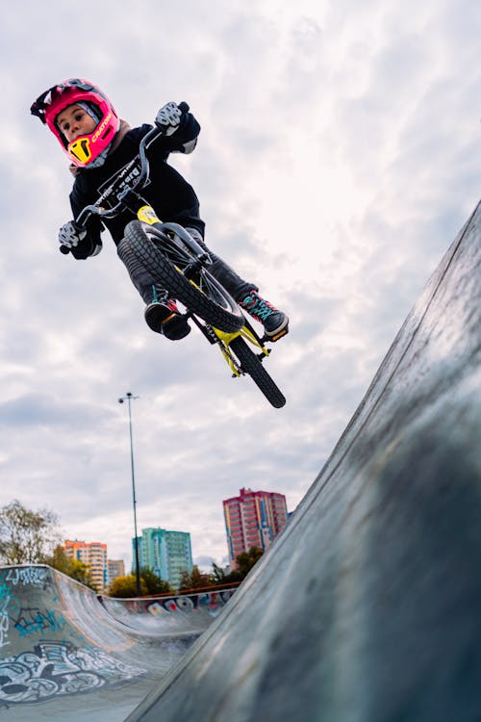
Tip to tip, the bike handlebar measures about 2.0ft.
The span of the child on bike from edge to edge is 1.8ft.
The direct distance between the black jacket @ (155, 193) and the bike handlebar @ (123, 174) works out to 0.6ft.
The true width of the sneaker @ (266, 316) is 0.2ft.
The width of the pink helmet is 0.9ft.
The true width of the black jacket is 1.3ft.
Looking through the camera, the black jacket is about 7.2ft away.
